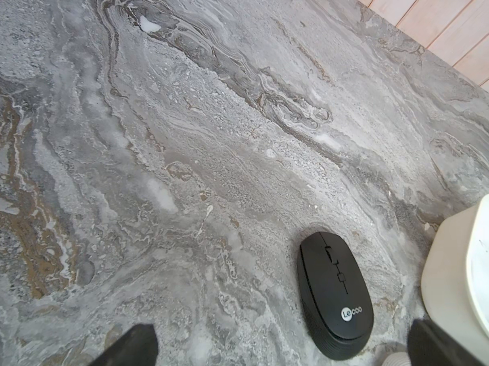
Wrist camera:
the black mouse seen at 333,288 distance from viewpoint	21.7 cm
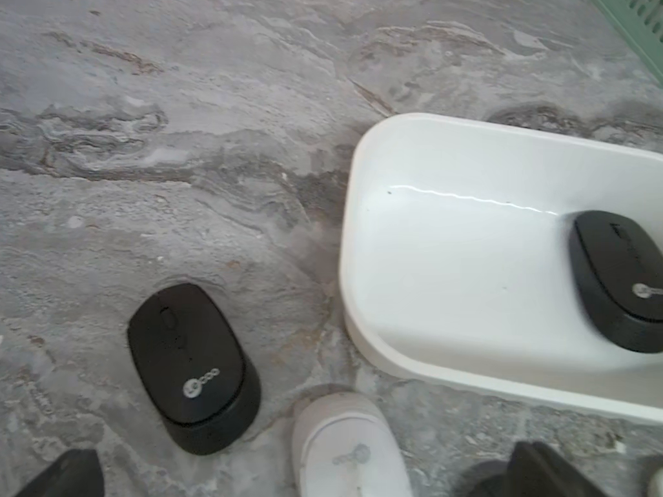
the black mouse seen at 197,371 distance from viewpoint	23.7 cm
